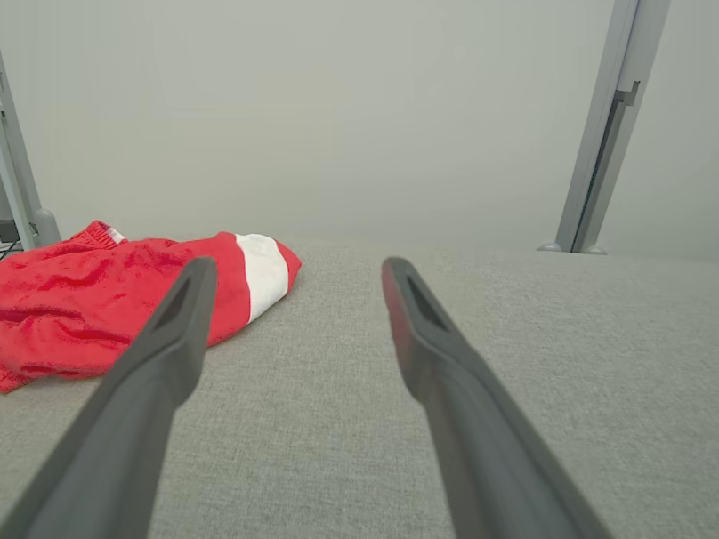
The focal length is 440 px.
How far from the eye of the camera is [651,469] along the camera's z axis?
0.24 metres

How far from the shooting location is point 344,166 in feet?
2.40

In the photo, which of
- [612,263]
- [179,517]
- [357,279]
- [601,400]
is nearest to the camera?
[179,517]

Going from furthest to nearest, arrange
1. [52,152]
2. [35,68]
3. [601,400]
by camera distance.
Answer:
1. [52,152]
2. [35,68]
3. [601,400]

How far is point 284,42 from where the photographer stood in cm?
63.8

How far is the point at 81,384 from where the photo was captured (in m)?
0.27

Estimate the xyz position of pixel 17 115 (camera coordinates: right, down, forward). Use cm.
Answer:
(-63.8, -28.8, 72.3)

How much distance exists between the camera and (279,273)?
0.35 meters

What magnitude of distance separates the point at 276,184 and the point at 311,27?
0.26 m

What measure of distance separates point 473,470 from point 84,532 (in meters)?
0.05

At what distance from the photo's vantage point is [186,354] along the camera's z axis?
0.08 metres

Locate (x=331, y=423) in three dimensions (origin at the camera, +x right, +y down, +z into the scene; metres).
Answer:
(-0.016, 0.088, 0.253)

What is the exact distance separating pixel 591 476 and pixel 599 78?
0.60 m

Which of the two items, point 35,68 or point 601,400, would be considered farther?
point 35,68

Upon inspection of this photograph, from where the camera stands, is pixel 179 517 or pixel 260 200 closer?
pixel 179 517

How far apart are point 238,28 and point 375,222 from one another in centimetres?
38.7

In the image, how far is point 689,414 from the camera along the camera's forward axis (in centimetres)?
26.9

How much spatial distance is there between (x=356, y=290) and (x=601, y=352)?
181mm

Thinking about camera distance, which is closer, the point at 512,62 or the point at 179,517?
the point at 179,517

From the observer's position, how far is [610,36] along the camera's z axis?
0.61 m

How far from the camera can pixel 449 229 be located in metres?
0.78

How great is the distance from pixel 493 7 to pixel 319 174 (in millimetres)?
355

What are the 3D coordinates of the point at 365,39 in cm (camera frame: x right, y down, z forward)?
(1.0, -34.1, 62.9)
